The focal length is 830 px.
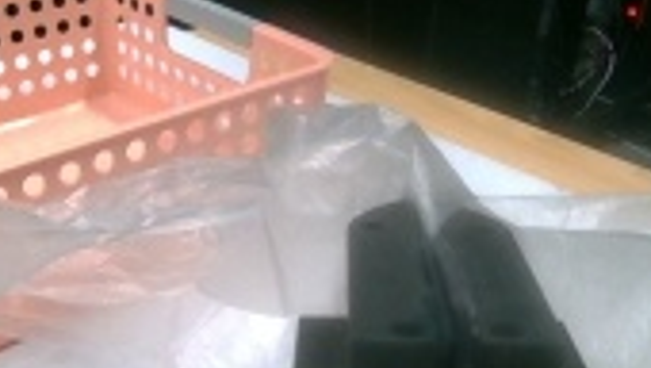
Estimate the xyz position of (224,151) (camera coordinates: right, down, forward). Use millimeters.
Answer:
(-45, -14, 376)

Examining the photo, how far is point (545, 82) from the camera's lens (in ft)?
6.165

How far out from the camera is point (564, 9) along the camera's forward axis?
186.7cm

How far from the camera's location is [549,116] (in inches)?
76.54

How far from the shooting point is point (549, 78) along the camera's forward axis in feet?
6.180

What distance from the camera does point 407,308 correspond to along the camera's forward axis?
85mm

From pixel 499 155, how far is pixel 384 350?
0.452 m

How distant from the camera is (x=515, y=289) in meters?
0.088

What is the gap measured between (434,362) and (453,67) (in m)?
1.514

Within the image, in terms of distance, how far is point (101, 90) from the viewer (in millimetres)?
550

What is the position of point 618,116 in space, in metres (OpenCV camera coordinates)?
(0.717, -0.162, 2.024)

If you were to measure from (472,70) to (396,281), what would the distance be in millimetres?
1567

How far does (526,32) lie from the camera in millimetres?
1701

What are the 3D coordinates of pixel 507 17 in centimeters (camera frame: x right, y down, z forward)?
(35.3, -31.9, 162.4)

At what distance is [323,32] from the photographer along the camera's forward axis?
1.598 meters
